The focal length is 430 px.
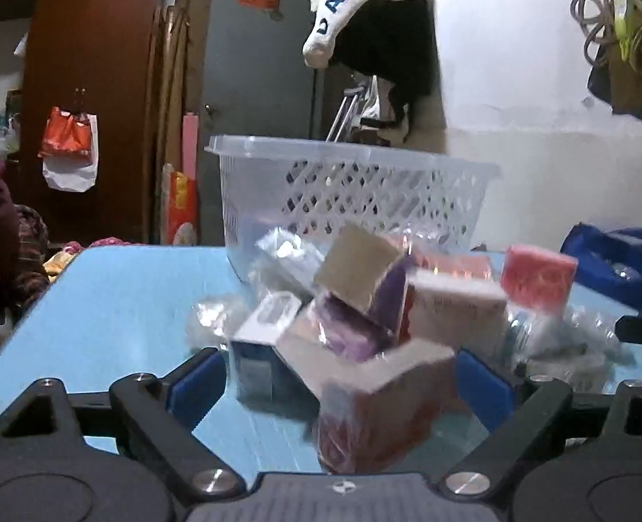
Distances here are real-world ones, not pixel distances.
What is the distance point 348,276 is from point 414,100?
1.564 m

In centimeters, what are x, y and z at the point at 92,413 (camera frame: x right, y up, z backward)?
(-5.6, -3.7, -8.9)

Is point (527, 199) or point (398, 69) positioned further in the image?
point (398, 69)

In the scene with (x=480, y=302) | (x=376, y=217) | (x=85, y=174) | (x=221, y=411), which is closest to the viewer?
(x=480, y=302)

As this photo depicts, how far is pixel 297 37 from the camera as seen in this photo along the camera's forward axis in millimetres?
2659

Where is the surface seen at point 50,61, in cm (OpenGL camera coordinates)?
(-158.2, 114.0, -191.7)

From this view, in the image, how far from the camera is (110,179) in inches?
88.15

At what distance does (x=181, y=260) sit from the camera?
0.445 metres

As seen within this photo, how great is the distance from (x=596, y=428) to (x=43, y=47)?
2.775 m

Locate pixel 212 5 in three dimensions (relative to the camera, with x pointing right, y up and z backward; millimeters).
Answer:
(-737, 1680, -2401)

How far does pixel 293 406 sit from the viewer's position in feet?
0.709

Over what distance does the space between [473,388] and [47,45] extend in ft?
8.955

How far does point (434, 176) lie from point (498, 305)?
0.227m

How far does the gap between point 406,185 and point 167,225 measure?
7.900 feet

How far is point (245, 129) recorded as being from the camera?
2.736 m

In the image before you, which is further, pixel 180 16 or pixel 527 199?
pixel 180 16

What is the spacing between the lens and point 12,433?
70 mm

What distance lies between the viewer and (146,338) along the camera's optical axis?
0.889ft

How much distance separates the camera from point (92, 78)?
6.683 feet

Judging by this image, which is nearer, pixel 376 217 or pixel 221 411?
pixel 221 411

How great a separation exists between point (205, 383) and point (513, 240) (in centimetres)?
115.4

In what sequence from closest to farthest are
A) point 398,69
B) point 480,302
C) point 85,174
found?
1. point 480,302
2. point 398,69
3. point 85,174

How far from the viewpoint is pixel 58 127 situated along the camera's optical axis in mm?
1996
